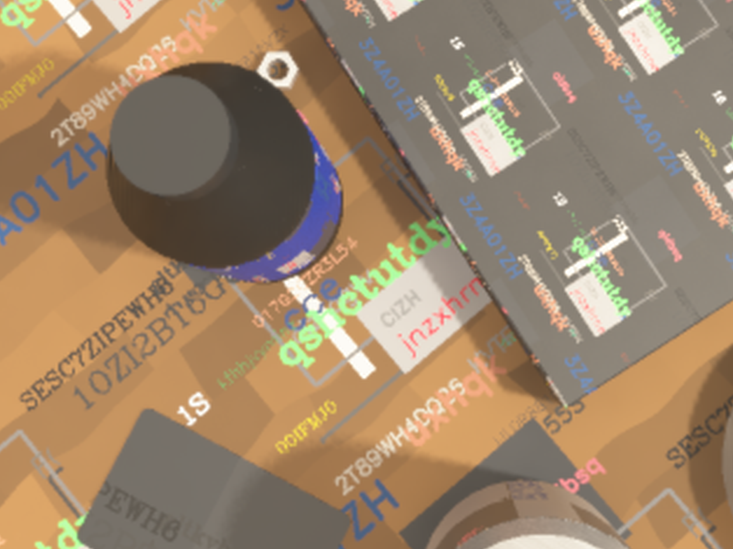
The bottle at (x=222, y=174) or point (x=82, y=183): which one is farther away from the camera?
Point (x=82, y=183)
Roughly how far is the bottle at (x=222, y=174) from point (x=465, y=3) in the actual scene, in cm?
About 15.5 cm
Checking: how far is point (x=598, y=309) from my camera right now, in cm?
About 44.3 cm
